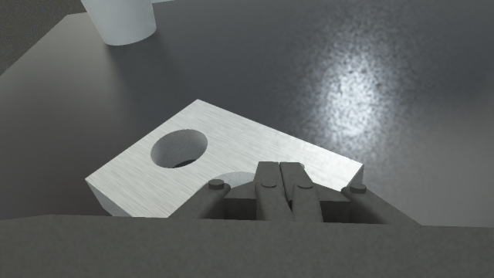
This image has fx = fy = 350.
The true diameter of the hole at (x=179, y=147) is 0.030 meters.
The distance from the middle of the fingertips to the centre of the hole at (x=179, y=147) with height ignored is 0.065 meters.
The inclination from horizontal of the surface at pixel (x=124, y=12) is 83°.
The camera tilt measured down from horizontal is 40°.
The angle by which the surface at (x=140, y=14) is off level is 83°.
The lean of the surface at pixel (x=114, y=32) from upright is 7°.
